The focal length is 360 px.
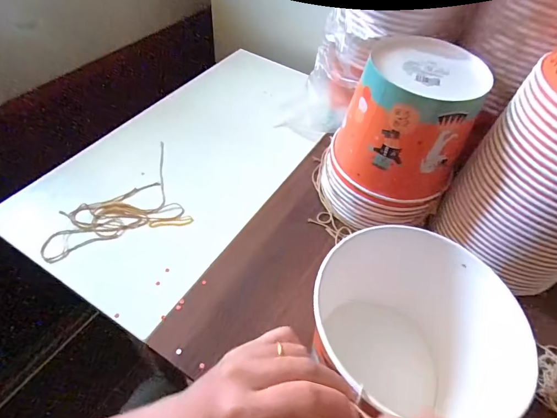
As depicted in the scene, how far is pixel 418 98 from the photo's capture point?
0.360m

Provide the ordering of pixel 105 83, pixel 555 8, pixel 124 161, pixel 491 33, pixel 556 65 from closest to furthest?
1. pixel 556 65
2. pixel 555 8
3. pixel 491 33
4. pixel 124 161
5. pixel 105 83

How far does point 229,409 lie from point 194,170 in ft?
1.835

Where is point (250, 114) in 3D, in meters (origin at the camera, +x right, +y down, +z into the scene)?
(-0.060, -0.204, 0.769)

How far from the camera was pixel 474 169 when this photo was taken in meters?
0.442

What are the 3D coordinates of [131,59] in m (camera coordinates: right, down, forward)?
(-0.351, -0.358, 0.850)

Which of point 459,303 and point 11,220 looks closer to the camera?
point 459,303

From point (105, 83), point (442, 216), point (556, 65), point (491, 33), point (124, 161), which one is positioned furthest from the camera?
point (105, 83)

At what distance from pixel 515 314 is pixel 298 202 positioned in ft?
0.979

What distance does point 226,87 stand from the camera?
0.726 metres

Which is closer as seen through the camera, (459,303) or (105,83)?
(459,303)

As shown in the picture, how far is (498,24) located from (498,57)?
3.6 centimetres

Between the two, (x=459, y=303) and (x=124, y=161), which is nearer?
(x=459, y=303)

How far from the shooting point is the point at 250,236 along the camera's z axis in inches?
18.36

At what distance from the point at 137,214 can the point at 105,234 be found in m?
0.047

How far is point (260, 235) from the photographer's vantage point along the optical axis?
0.469 metres

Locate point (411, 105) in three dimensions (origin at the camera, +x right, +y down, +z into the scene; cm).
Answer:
(13.7, -10.6, 36.4)

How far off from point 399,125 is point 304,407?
0.968 ft

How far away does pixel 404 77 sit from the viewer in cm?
38.3

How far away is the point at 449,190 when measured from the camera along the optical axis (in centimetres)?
47.7

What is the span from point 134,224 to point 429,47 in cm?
43.8

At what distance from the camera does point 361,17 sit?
452mm

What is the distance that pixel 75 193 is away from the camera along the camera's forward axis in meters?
0.565
